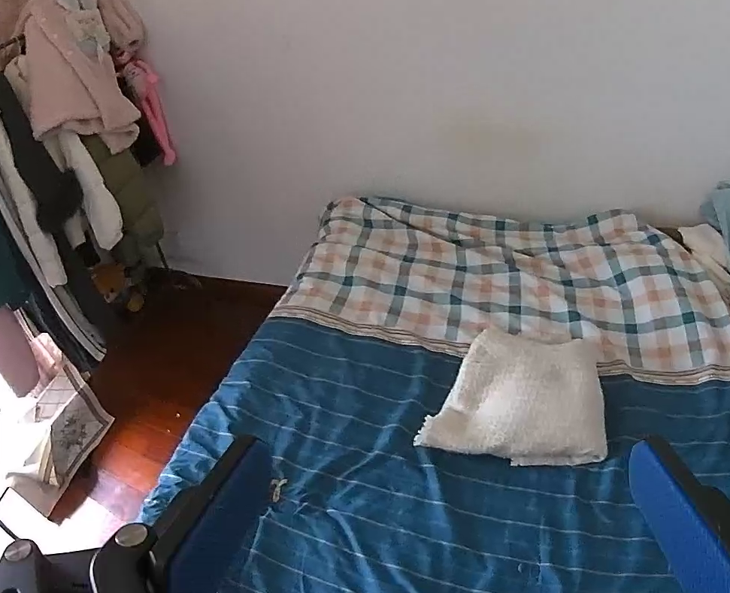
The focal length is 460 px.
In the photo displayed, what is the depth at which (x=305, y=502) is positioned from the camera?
2.366 ft

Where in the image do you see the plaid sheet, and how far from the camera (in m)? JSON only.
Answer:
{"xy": [503, 276], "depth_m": 1.058}

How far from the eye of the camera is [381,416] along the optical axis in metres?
0.828

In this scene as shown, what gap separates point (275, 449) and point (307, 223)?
0.923 metres

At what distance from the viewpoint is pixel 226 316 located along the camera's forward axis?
1790 mm

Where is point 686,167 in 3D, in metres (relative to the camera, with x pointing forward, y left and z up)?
(0.955, -0.830, 0.354)

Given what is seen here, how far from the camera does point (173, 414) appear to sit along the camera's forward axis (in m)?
1.447

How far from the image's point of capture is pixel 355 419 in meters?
0.830

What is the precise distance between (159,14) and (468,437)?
1.542 m

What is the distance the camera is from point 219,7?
114.4 cm

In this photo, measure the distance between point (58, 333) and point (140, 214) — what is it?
0.469 meters

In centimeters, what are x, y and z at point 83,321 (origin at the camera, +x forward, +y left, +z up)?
(126.7, 90.8, -7.2)

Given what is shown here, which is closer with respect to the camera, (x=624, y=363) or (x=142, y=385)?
(x=624, y=363)

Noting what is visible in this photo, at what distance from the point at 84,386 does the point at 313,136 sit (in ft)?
3.854

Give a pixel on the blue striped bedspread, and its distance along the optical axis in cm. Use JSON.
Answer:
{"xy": [443, 585], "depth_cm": 57.1}

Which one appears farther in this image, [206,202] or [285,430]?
[206,202]

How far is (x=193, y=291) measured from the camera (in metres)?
1.957

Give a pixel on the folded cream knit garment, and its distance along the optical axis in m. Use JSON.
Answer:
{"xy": [522, 408], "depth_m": 0.710}

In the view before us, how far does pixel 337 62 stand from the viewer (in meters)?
1.152

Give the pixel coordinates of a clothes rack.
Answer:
(37,156)

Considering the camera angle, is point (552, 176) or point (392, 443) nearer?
point (392, 443)
